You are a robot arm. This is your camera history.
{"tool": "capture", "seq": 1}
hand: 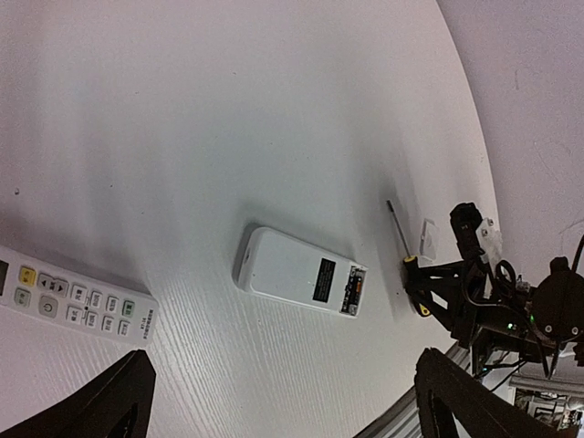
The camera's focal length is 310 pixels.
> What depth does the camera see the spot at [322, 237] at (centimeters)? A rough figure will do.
29 cm.
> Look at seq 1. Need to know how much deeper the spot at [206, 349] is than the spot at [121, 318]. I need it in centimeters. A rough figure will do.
5 cm.
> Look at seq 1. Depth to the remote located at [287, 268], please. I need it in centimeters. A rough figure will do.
25 cm.
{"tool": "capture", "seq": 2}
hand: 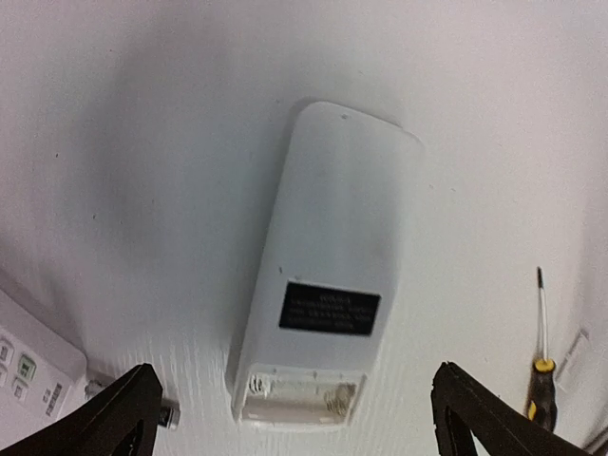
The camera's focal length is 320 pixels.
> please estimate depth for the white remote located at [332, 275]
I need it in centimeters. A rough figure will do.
11 cm.
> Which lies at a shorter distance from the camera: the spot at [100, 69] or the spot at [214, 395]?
The spot at [100, 69].
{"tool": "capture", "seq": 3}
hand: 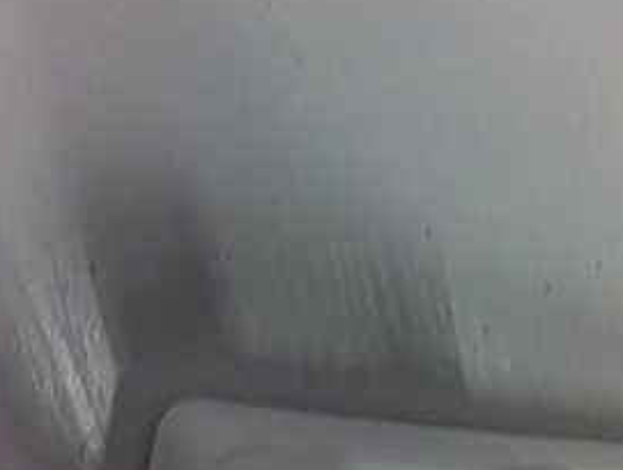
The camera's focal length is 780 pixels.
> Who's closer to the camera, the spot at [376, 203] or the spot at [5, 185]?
The spot at [5, 185].
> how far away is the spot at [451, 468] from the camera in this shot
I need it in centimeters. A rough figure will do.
10 cm.
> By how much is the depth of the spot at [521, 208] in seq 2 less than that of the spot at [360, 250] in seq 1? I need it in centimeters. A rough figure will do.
16 cm.
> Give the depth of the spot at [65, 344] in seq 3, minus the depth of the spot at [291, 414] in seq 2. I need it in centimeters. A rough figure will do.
-2 cm.
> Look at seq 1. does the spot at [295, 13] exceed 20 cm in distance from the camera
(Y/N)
Y.
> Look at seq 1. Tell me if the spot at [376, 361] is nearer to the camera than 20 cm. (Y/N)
N.
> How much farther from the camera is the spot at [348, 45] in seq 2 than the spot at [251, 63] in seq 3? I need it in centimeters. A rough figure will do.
2 cm.
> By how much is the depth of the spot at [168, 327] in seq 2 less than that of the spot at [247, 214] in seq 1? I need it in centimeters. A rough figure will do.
13 cm.
